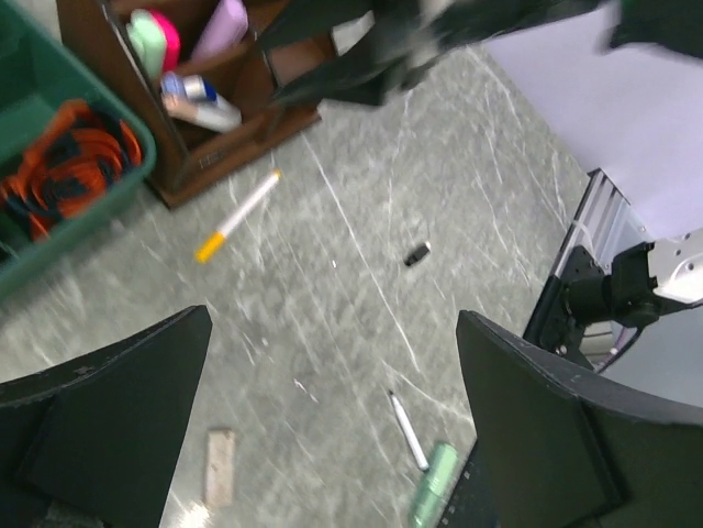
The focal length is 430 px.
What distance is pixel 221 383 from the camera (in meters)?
0.368

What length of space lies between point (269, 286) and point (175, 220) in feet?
0.340

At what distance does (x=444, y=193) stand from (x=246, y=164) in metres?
0.259

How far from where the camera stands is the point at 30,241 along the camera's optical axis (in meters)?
0.309

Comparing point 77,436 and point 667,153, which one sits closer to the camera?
point 77,436

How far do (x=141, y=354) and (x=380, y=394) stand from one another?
0.363 metres

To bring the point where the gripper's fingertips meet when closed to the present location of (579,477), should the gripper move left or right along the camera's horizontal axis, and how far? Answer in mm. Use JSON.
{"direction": "right", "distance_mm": 43}

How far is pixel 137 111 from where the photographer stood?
30.5 centimetres

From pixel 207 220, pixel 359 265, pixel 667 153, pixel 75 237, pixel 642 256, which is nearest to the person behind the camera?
pixel 75 237

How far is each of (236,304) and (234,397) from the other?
0.268 feet

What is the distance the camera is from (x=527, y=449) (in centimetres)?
8.9

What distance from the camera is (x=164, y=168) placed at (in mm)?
337

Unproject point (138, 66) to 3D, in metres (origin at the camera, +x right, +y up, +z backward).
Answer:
(-0.138, 0.130, -0.277)

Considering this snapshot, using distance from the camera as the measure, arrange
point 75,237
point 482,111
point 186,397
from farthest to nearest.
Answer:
1. point 482,111
2. point 75,237
3. point 186,397

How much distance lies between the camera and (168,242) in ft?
1.234

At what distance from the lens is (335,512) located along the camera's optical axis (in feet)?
1.269

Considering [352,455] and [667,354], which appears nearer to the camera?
[352,455]

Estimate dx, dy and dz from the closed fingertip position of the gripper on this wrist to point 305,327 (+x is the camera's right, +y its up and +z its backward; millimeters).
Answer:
(-37, -41, -268)

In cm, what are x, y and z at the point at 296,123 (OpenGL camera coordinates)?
(-5.6, 14.9, -44.8)

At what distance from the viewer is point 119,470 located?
3.62 inches

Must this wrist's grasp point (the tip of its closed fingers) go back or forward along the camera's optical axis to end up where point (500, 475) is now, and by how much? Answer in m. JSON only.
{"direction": "back", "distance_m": 0.044}

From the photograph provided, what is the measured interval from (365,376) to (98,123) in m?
0.318

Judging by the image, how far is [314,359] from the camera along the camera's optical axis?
1.358 feet

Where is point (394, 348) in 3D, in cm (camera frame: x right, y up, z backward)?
(4.8, -8.7, -46.1)

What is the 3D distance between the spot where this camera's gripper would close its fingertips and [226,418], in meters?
0.260

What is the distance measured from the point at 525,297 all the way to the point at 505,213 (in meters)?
0.120

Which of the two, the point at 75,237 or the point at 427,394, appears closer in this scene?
the point at 75,237
